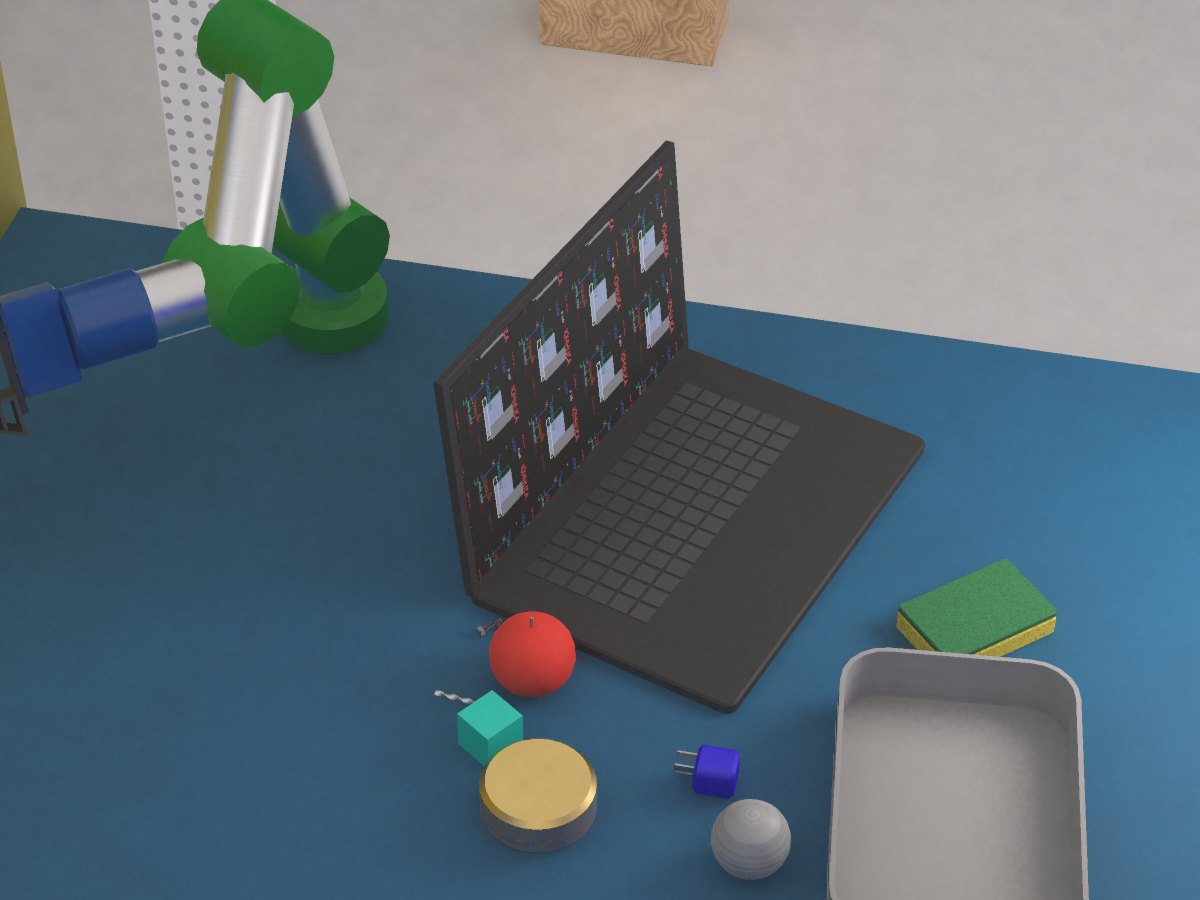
At what distance from the camera does the laptop located at column 649, row 465 appear? Give it in centimeters. Reply in plain English.
Answer:
The laptop located at column 649, row 465 sits about 213 cm away.
what is distance between the laptop located at column 649, row 465 and the can located at column 538, row 795
Give it in centimeters. Reply in plain English.
Answer:
Close to 38 cm.
Which of the plug located at column 712, row 770 and the spot at pixel column 46, row 161 is at the front, depth-wise? Reply in plain English.
Answer:
The plug located at column 712, row 770 is closest.
